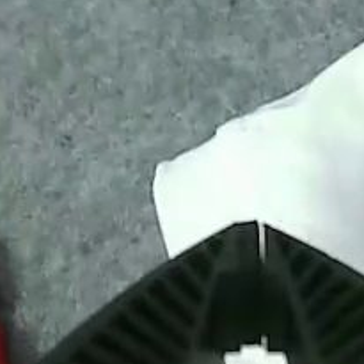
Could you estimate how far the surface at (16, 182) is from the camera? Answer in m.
0.273 metres
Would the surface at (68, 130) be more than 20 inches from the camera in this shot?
no
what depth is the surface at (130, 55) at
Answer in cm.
26.6 centimetres
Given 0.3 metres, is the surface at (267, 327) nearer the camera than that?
yes
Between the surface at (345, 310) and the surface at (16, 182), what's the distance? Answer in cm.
18.3 centimetres
